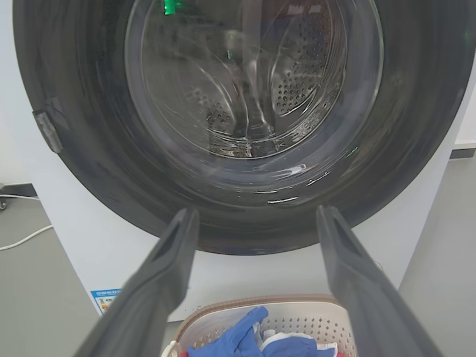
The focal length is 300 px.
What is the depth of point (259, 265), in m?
0.53
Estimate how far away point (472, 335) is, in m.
0.59
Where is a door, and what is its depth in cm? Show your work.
Position in the image: (84, 137)
Endpoints: (36, 119), (451, 119)
Apparent span = 451 − 36 = 415 px
True span ≈ 47.7 cm
Distance from the camera = focal length × true span ÷ apparent span = 300 × 47.7 ÷ 415 = 34.5 cm
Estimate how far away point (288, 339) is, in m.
0.43
